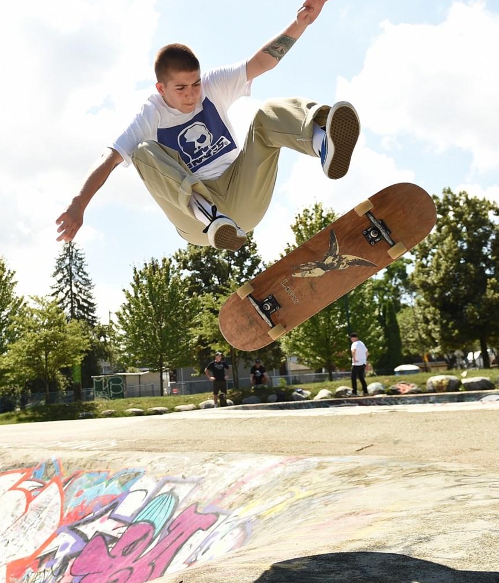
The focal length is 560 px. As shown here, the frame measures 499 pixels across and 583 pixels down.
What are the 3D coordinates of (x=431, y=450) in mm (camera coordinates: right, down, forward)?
(2065, 1801, 6395)

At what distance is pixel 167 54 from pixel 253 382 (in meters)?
18.5

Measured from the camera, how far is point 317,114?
3.92m

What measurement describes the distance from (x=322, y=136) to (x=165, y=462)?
16.0 ft

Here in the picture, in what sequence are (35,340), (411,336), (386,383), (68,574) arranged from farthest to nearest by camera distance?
(411,336)
(35,340)
(386,383)
(68,574)

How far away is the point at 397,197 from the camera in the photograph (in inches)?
181

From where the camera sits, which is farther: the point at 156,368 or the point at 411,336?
the point at 411,336

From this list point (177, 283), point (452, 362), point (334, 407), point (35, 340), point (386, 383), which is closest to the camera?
point (334, 407)

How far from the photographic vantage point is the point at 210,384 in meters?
29.5

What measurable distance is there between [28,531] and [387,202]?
6.46m

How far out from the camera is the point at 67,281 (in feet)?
194

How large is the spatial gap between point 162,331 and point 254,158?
25270 millimetres

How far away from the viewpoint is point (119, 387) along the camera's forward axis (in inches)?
1107

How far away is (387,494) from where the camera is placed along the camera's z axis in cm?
386

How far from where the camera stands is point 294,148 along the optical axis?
162 inches

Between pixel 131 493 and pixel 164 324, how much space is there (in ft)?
74.1

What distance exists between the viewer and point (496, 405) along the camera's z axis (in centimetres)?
933

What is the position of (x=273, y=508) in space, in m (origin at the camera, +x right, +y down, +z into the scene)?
(0.21, 1.92, 4.97)

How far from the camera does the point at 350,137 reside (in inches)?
146

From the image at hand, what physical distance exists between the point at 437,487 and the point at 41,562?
5216 mm

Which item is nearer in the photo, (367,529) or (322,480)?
(367,529)

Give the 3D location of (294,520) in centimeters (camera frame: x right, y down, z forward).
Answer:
(33, 167, 410)

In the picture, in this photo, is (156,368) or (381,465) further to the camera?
(156,368)
